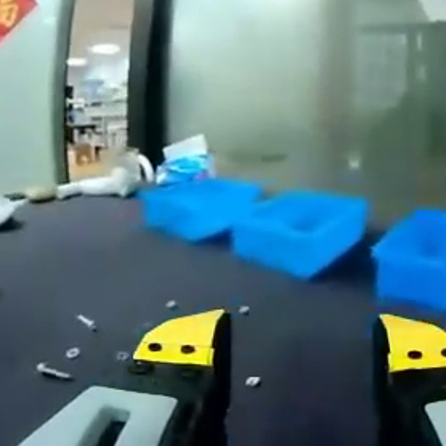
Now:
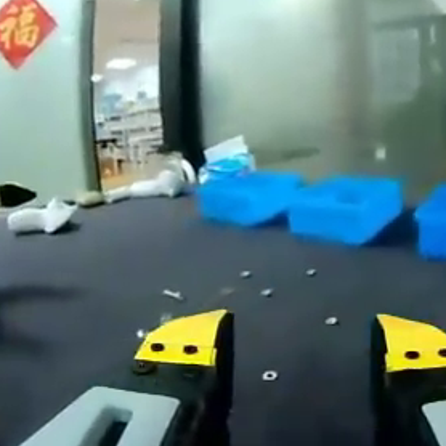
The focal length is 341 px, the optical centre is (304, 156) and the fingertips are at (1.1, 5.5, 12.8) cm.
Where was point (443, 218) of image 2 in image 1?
[408, 258]
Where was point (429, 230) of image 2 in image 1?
[389, 270]
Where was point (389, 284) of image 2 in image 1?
[338, 326]
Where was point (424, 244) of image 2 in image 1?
[383, 287]
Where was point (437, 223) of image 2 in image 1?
[400, 263]
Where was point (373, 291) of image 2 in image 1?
[319, 333]
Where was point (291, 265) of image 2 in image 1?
[231, 292]
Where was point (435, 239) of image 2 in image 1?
[396, 282]
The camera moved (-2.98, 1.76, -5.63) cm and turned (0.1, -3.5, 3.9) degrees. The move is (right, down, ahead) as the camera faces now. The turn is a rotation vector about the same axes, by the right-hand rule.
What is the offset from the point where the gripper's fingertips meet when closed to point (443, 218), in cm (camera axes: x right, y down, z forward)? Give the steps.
Same point in image 1: (408, 258)
Lens distortion: noticeable, but triangulation still works here
Corrected for the turn = (408, 258) rotated by (-0.1, 3.5, -3.9) degrees = (438, 253)
Shift in y = 253 - 218 = 35 px
Pixels from centre = 253 - 156 = 97 px
Depth = (focal length * move down - pixels from centre * move ahead) / shift = (341 * 1.76 - 97 * (-5.63)) / 35 = (600.16 - (-546.11)) / 35 = 1146.27 / 35 = 32.8 cm
Right of the camera ≈ 14.5 cm
Down from the camera ≈ 6.5 cm
Offset = (right, down, depth) - fingertips = (14.5, 6.5, 32.8) - (1.1, 5.5, 12.8) = (13.4, 1.0, 20.0) cm
Between the fingers? no
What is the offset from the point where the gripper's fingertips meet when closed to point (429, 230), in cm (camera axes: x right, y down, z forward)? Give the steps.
Same point in image 1: (389, 270)
Lens distortion: noticeable, but triangulation still works here
Corrected for the turn = (389, 270) rotated by (-0.1, 3.5, -3.9) degrees = (419, 266)
Shift in y = 266 - 230 = 36 px
Pixels from centre = 266 - 156 = 110 px
Depth = (focal length * move down - pixels from centre * move ahead) / shift = (341 * 1.76 - 110 * (-5.63)) / 36 = (600.16 - (-619.3)) / 36 = 1219.46 / 36 = 33.9 cm
Right of the camera ≈ 13.2 cm
Down from the camera ≈ 7.8 cm
Offset = (right, down, depth) - fingertips = (13.2, 7.8, 33.9) - (1.1, 5.5, 12.8) = (12.1, 2.3, 21.1) cm
Between the fingers? no
